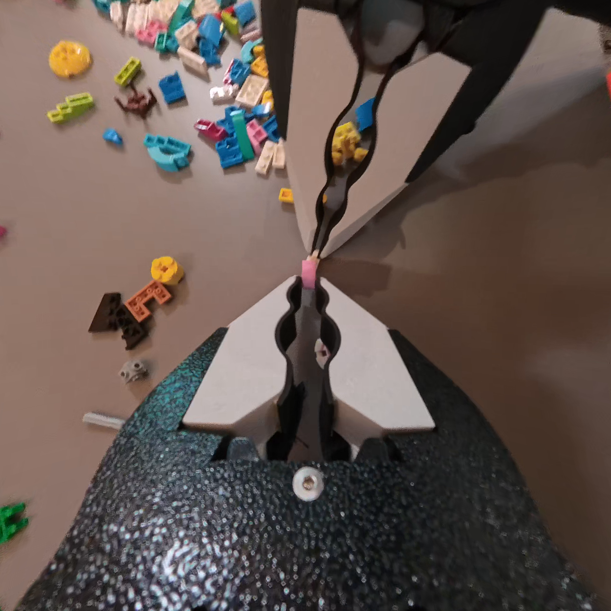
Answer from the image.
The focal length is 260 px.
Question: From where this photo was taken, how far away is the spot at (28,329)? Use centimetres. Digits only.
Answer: 16.0

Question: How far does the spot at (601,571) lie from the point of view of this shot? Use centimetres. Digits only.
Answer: 12.8

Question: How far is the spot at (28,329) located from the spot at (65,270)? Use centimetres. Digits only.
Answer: 4.1

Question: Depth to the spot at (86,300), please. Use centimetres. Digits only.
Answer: 16.3

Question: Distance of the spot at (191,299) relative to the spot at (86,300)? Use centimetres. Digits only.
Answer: 6.7

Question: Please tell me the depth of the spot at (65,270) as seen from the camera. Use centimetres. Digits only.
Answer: 16.8

